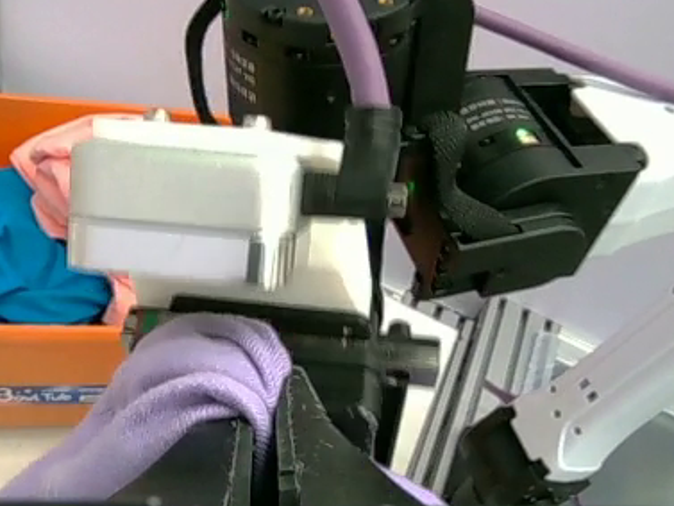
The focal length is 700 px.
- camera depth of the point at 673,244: 0.754 m
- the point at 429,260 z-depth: 0.253 m
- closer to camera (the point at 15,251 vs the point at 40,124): the point at 15,251
